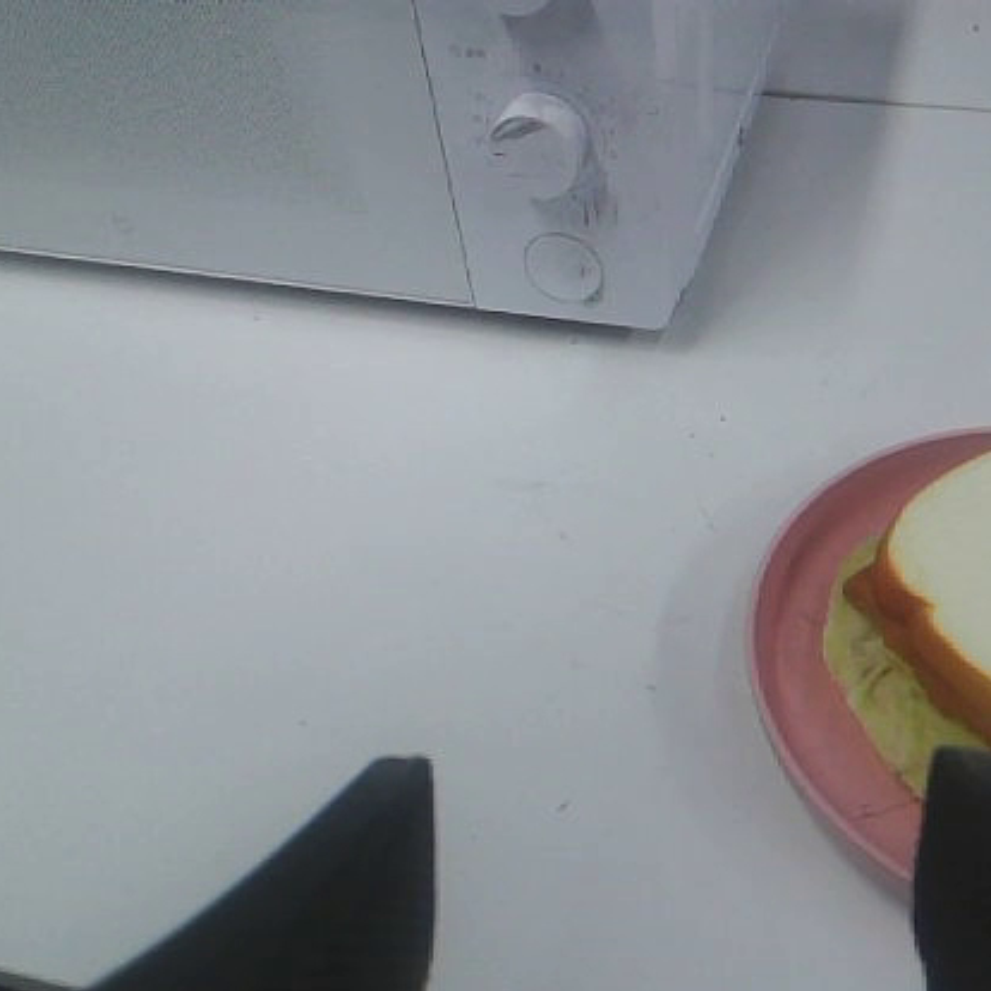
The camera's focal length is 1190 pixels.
The real-world width of the round button at (566, 274) is close to 4 cm.
